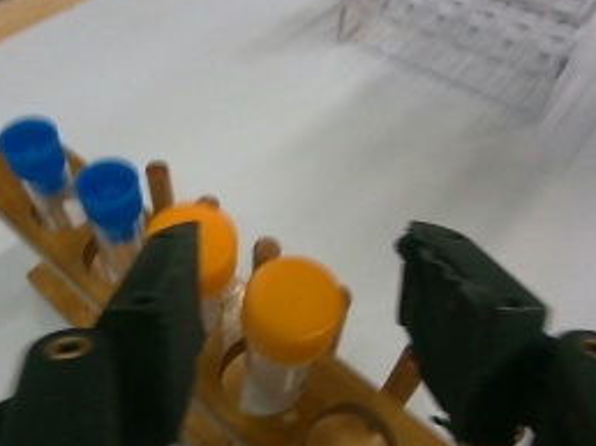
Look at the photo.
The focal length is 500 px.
### the orange cap at <292, 299> how wide
Measure in inches.
0.8 inches

